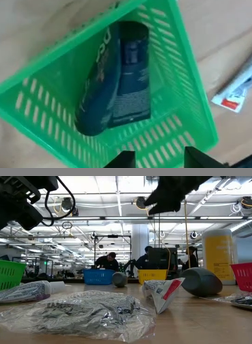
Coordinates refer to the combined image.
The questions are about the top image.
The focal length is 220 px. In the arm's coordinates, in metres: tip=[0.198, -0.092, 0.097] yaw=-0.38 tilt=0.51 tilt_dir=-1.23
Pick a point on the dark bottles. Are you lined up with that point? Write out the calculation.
Dark bottles: at (116, 79)
Where the gripper would land: (118, 81)
Offset right in the image ~ -0.002 m
Offset up in the image ~ 0.001 m
Image right, in the arm's axes = (cos(yaw), sin(yaw)) = (cos(-0.38), sin(-0.38)) = (0.929, -0.371)
Image up, in the arm's axes = (-sin(yaw), cos(yaw)) = (0.371, 0.929)
Move = offset right * image right + offset up * image up = -0.002 * (0.929, -0.371) + 0.001 * (0.371, 0.929) = (-0.001, 0.002) m
Goal = tip + move = (0.198, -0.092) + (-0.001, 0.002) = (0.197, -0.090) m
Distance to move = sqrt((-0.001)**2 + 0.002**2) = 0.002 m
Lined up (within 0.02 m)? 0.002 < 0.02, so yes
